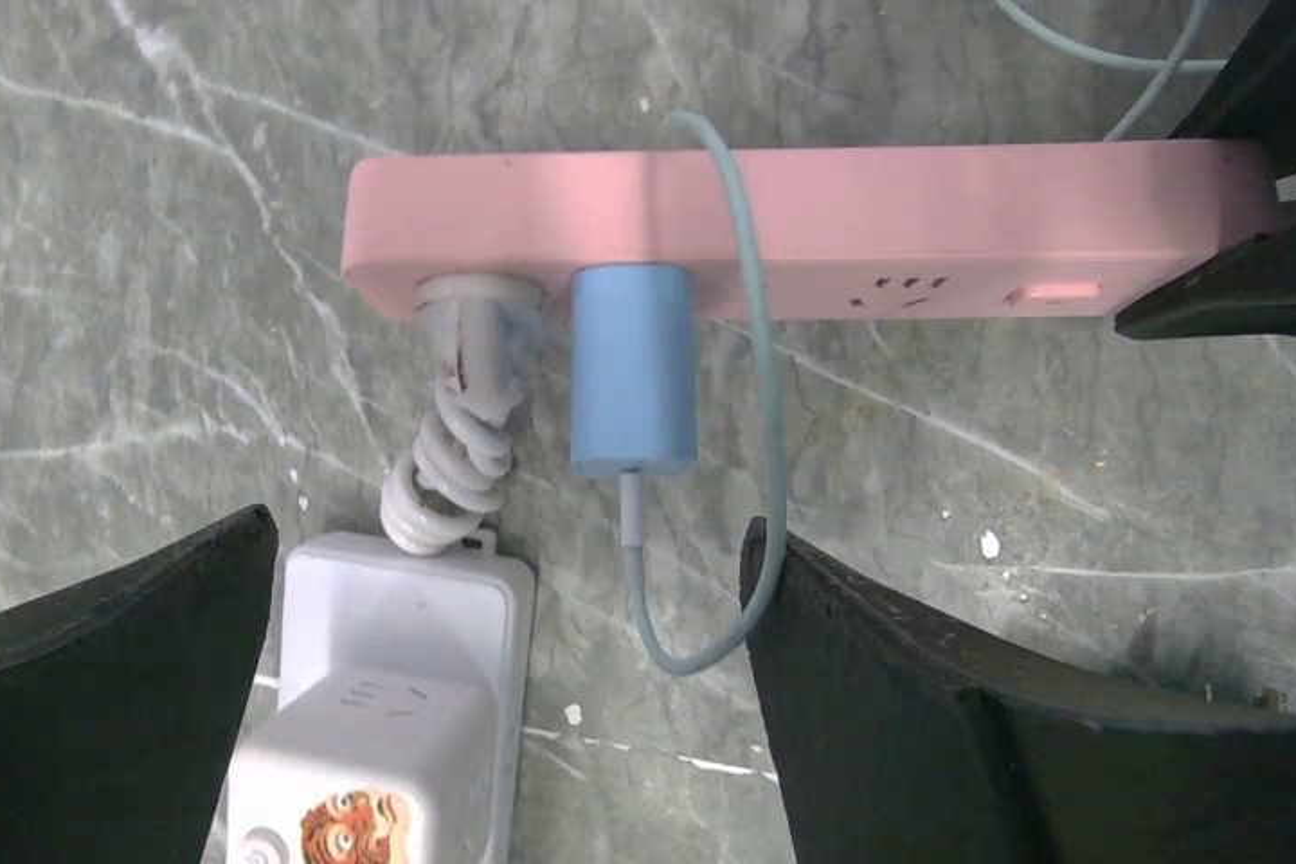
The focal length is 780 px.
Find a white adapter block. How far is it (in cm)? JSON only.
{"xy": [375, 773], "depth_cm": 18.8}
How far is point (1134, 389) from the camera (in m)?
0.221
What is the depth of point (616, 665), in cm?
26.2
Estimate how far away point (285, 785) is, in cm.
19.0
